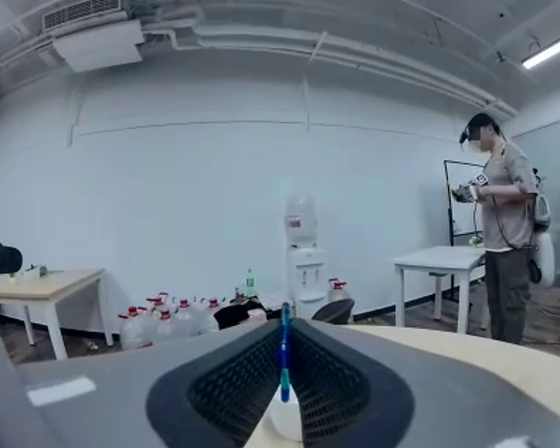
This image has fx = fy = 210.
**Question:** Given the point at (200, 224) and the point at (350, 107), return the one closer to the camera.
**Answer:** the point at (200, 224)

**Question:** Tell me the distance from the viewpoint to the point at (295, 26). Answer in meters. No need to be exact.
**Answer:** 1.9 meters

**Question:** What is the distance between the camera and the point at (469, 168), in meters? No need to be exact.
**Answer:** 2.1 meters

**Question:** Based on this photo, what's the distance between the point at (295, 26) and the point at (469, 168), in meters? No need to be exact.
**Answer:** 2.8 meters

